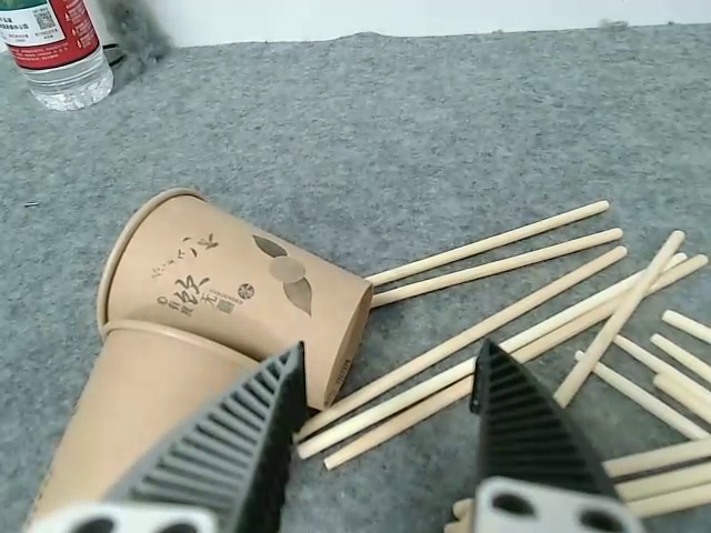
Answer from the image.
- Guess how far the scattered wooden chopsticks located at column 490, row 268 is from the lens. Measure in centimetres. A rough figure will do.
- 23 centimetres.
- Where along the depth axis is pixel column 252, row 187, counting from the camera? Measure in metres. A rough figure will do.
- 0.30 metres.
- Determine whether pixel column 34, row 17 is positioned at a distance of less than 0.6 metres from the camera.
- Yes.
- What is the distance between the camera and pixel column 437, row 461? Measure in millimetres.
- 185 millimetres.
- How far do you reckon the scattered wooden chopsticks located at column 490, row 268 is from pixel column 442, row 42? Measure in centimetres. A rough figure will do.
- 23 centimetres.
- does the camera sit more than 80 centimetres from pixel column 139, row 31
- No.
